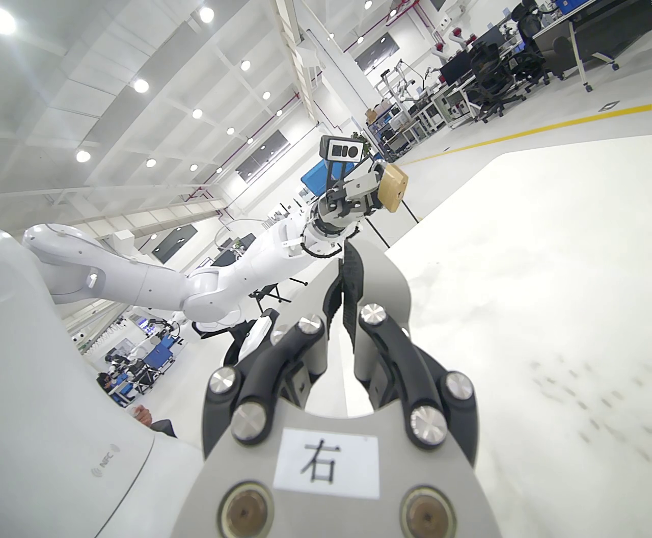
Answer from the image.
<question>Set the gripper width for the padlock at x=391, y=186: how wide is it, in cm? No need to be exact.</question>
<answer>Approximately 3 centimetres.</answer>
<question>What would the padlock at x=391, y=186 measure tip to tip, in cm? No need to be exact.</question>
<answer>Approximately 5 centimetres.</answer>
